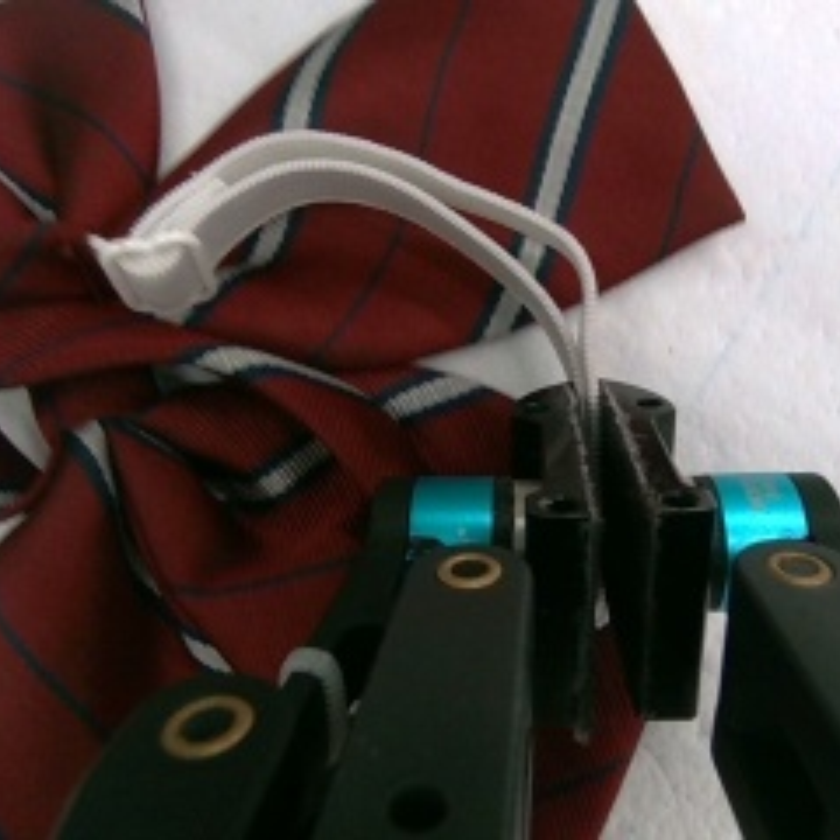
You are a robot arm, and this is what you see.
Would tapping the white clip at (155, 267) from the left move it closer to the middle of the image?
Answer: Yes
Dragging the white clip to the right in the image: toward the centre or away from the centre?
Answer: Toward the centre
